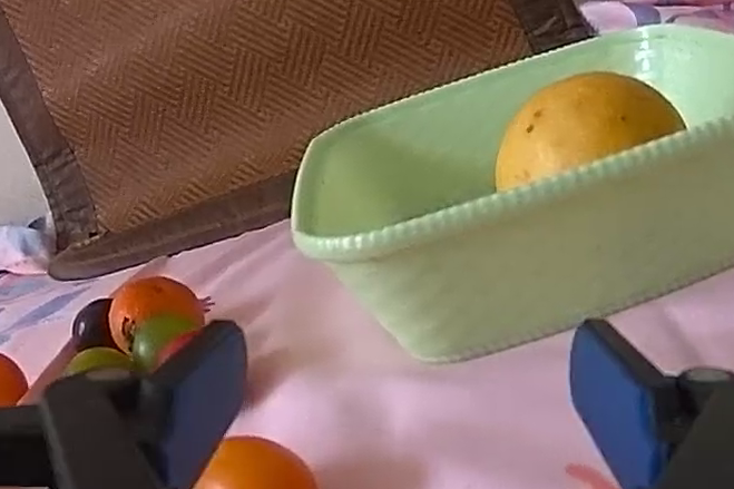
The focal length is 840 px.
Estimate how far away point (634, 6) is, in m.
0.50
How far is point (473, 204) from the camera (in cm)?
21.9
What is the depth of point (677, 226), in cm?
23.4
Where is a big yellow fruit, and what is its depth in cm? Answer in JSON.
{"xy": [587, 116], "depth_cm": 24.0}
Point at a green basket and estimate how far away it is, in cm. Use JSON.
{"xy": [463, 267], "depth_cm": 23.0}
